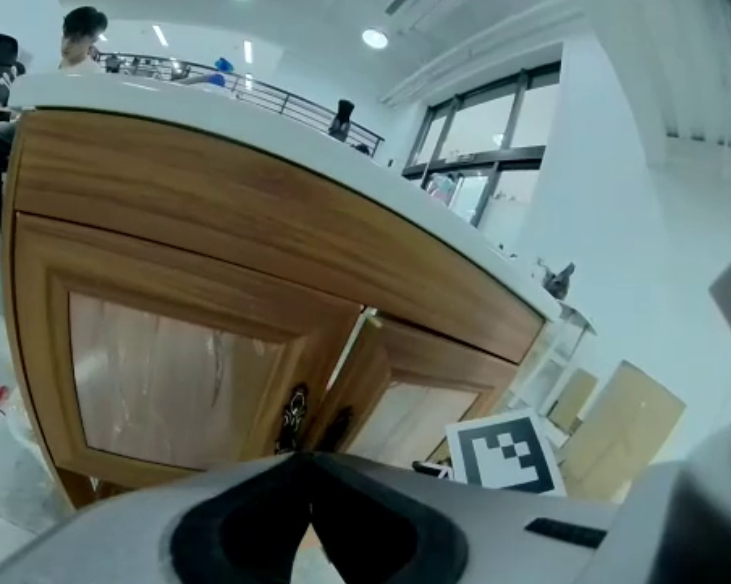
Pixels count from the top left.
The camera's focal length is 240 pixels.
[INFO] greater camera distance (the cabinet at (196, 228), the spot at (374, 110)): the spot at (374, 110)
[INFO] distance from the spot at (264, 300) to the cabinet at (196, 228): 64 millimetres
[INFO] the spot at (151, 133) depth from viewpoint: 100 millimetres
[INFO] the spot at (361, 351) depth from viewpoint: 198 millimetres
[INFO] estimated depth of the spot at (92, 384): 113 millimetres
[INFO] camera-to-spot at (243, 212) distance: 136 millimetres
